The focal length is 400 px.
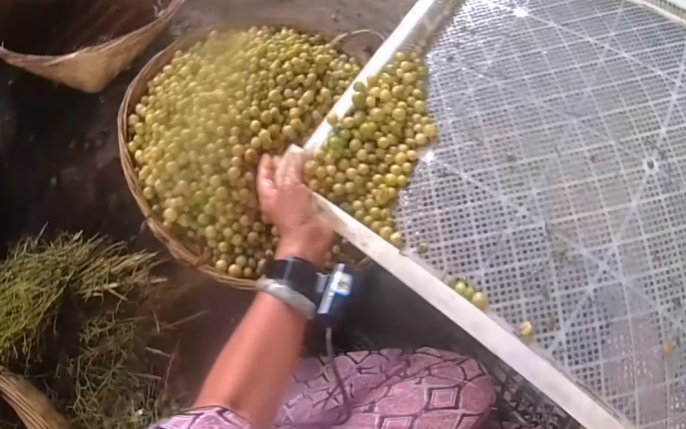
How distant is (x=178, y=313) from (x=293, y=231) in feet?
1.194

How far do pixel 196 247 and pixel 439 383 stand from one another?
15.34 inches

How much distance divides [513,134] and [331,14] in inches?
33.92

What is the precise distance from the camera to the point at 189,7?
3.141 feet

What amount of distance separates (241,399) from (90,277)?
1.218ft

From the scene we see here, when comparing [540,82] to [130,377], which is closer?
[540,82]

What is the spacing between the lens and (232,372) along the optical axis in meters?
0.329

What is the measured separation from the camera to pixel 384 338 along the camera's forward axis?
0.753 metres

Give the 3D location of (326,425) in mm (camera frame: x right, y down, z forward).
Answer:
(-16, 249, 421)

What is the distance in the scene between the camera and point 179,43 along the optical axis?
2.174ft

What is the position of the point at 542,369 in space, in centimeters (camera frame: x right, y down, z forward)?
(19.8, 14.6, 32.8)

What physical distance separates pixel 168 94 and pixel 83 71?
213 millimetres

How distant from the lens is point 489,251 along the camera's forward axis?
0.429 m

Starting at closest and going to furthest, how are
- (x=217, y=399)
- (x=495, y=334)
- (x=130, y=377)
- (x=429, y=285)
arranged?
(x=217, y=399) < (x=495, y=334) < (x=429, y=285) < (x=130, y=377)

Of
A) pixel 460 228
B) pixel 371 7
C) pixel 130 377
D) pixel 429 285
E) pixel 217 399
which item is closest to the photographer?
pixel 217 399

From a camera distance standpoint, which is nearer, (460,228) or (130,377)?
(460,228)

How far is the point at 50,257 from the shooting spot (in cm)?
48.6

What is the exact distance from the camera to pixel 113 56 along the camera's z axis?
616mm

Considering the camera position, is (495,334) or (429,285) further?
(429,285)

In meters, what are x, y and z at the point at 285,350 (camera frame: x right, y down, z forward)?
(-0.055, 0.132, 0.363)

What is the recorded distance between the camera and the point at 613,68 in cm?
42.8

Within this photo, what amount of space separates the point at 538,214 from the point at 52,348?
0.712m

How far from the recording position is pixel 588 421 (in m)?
0.285
